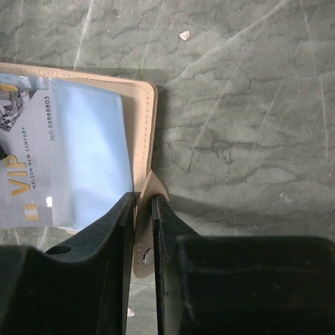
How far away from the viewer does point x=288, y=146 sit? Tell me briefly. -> Point x=288, y=146 sits about 12.3 centimetres away.
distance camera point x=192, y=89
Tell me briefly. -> Looks like 12.7 centimetres.
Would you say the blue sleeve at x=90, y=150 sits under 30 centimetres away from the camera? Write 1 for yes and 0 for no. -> 1
